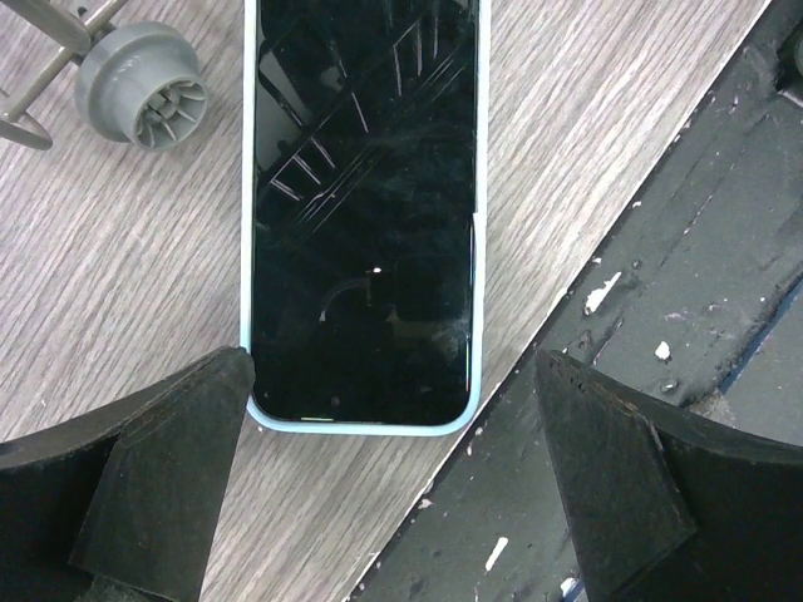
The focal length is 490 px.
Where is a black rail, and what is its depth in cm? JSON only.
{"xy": [679, 276], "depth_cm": 16.2}
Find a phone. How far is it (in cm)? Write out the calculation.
Location: (364, 215)
Edges: (255, 209), (473, 213)
Size in the image = √((473 − 255)² + (213 − 209)²) = 218 px
Real size ≈ 6.8 cm
Distance from the camera = focal length × real size ÷ size in the image = 490 × 6.8 ÷ 218 = 15.3 cm
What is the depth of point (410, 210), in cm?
15.3
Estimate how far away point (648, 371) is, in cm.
16.3
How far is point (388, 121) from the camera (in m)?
0.152
